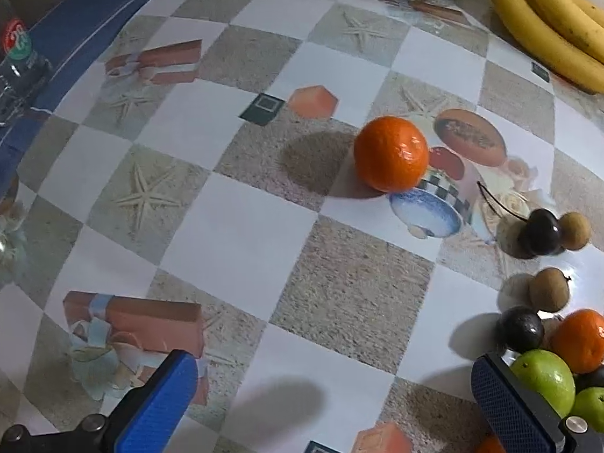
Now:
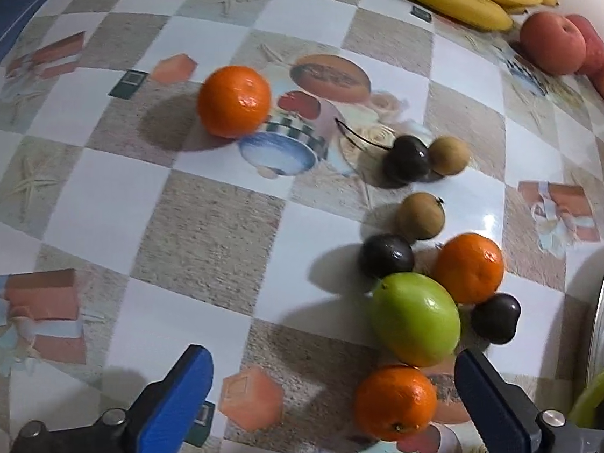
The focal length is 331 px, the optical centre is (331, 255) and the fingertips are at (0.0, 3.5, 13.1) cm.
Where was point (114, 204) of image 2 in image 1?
[252, 241]
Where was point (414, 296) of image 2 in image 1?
[548, 374]
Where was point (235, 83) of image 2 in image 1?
[400, 137]
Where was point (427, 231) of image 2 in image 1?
[557, 306]
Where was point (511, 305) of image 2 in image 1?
out of view
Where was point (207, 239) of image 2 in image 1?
[357, 294]
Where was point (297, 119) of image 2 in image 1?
[444, 178]
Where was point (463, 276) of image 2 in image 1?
[581, 351]
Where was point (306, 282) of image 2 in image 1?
[448, 347]
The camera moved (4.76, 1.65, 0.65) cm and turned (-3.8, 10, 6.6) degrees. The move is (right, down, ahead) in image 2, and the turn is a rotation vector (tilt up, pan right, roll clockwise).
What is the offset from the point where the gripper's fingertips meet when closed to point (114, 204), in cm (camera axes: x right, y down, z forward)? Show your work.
Match in image 1: (252, 241)
Lens distortion: too large to triangulate
Depth ≈ 15.0 cm
Right of the camera ≈ -11.8 cm
Down from the camera ≈ -2.8 cm
Offset = (right, down, depth) - fingertips = (-11.8, -2.8, 15.0) - (0.0, 3.5, 13.1) = (-11.8, -6.3, 1.9) cm
Would closing now pinch that exact spot? no
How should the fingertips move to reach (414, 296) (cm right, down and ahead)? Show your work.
Match in image 1: (548, 374)
Lens distortion: too large to triangulate
Depth ≈ 12.8 cm
Right of the camera = (x - centre x) * depth / focal length = (414 - 331) * 12.8 / 331 = 3.2 cm
Down from the camera = (y - centre y) * depth / focal length = (296 - 255) * 12.8 / 331 = 1.6 cm
Offset = (right, down, depth) - fingertips = (3.2, 1.6, 12.8) - (0.0, 3.5, 13.1) = (3.2, -1.9, -0.3) cm
Would closing now pinch that exact spot? no
